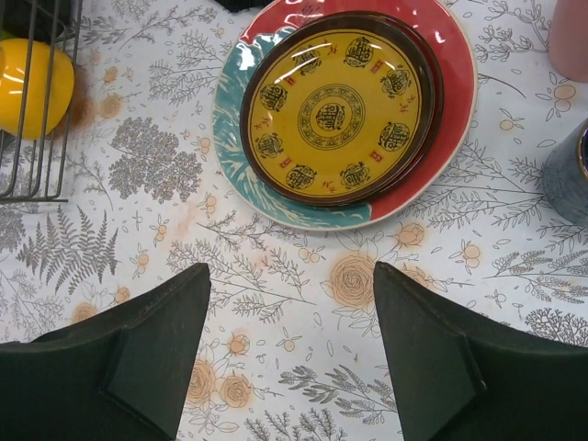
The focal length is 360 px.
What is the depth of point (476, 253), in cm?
25.9
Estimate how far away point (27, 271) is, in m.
0.416
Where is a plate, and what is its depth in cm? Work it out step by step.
Pixel: (282, 17)
Edges: (213, 115), (471, 115)
Size in pixels = 471 - 213 = 258 px
Actual size ≈ 20.9 cm
Distance from the camera = focal length × actual size / size in pixels = 360 × 20.9 / 258 = 29.2 cm
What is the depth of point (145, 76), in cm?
39.2
